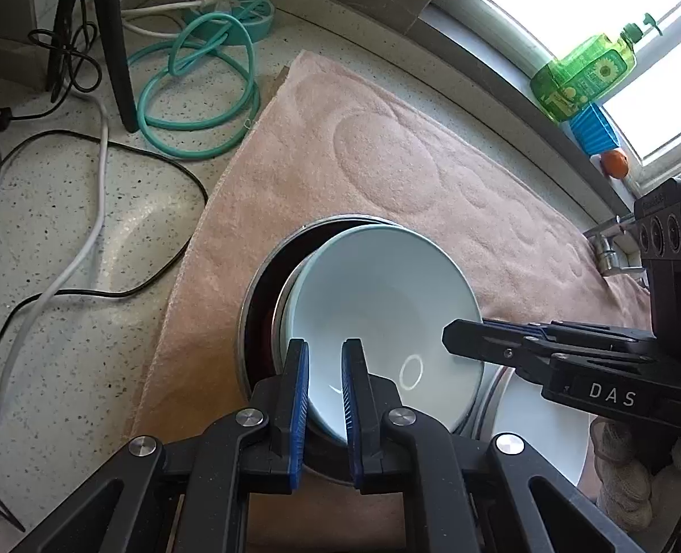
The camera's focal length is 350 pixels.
depth order the surface at [336, 27] vs the surface at [573, 436] - farther	the surface at [336, 27]
real distance the surface at [218, 126] to the surface at [573, 436]	0.47 metres
measured depth of the surface at [218, 126]	0.29 metres
